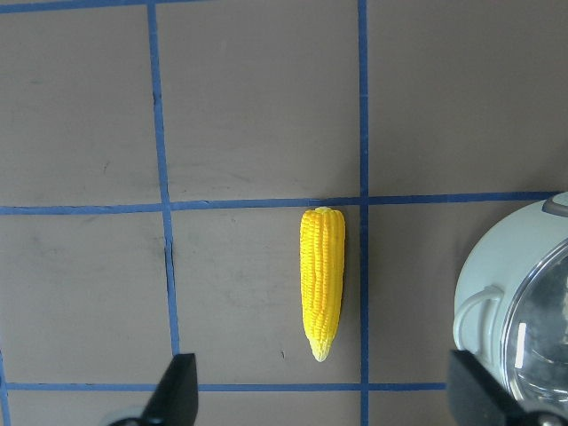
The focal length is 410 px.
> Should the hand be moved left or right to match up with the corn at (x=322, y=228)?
right
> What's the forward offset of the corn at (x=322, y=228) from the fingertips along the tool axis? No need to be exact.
292 millimetres
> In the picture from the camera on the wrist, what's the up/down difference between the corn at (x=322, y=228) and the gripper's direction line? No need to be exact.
up by 11 millimetres
